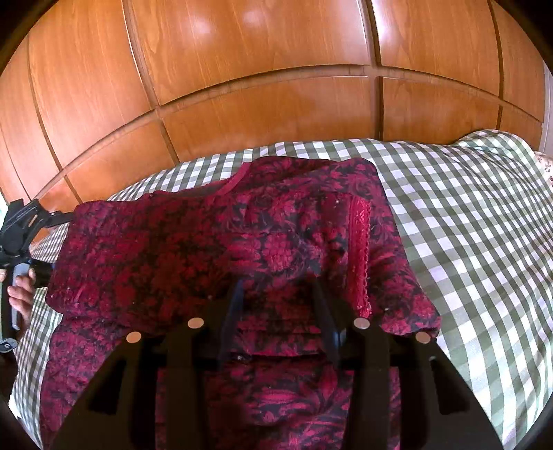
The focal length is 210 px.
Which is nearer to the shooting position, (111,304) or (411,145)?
(111,304)

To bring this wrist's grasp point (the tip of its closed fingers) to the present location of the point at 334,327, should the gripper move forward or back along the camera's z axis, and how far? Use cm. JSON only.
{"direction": "back", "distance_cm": 5.4}

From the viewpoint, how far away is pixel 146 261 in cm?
15.3

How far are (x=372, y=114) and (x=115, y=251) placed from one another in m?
0.441

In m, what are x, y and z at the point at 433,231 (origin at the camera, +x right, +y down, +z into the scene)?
(0.163, 0.003, 0.176)

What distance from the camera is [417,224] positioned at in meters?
0.187

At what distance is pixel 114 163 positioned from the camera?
1.188 ft

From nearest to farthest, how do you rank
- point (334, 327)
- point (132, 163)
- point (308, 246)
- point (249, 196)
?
point (334, 327) < point (308, 246) < point (249, 196) < point (132, 163)

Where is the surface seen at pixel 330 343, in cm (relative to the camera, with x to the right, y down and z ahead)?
(2.2, 4.6, 7.5)

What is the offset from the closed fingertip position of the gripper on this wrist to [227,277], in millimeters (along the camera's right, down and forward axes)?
(-32, -6, 1)

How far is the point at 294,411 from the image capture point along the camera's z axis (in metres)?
0.089

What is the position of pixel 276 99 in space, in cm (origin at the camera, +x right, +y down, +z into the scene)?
(0.1, -21.6, 30.9)

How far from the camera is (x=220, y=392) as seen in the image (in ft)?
0.333

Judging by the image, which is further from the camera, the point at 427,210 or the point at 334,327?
the point at 427,210

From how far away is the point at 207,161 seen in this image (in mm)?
351

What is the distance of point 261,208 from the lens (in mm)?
152

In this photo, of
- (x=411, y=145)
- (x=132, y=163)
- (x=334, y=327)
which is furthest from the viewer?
(x=132, y=163)

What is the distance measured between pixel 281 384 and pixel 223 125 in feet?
1.219

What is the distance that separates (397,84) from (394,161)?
0.176 meters

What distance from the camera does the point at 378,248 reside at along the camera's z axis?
5.76 inches

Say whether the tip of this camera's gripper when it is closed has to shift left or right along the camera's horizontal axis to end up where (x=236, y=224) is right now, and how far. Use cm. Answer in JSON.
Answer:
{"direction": "left", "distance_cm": 3.0}

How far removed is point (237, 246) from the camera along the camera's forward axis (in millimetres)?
140

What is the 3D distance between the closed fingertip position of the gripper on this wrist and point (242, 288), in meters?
0.024

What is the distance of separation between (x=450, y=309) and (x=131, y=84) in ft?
1.729

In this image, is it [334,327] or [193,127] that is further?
[193,127]

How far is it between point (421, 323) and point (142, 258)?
212mm
